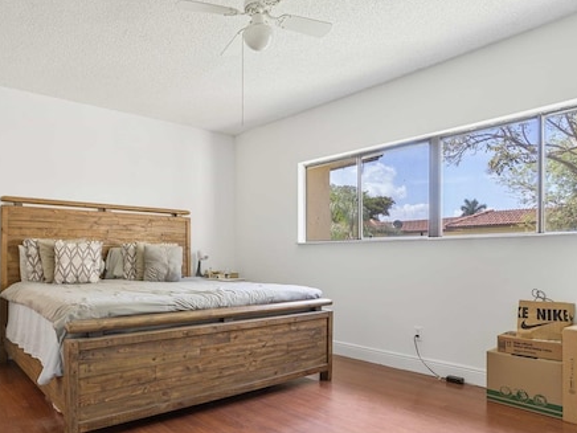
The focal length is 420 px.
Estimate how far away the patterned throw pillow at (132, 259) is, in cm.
428.5
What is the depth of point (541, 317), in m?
2.812
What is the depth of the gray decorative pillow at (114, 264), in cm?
428.5
